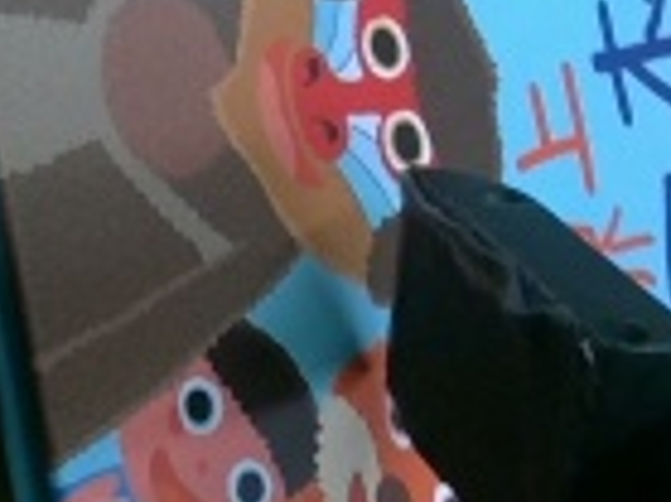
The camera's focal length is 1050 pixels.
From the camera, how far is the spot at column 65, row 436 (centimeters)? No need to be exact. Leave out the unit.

9

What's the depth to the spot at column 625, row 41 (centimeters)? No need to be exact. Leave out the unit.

16

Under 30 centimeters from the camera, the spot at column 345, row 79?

yes

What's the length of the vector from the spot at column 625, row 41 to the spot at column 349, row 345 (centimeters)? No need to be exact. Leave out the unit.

7

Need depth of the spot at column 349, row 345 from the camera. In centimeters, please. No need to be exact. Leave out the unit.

11

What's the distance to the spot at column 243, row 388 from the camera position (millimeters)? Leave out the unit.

102

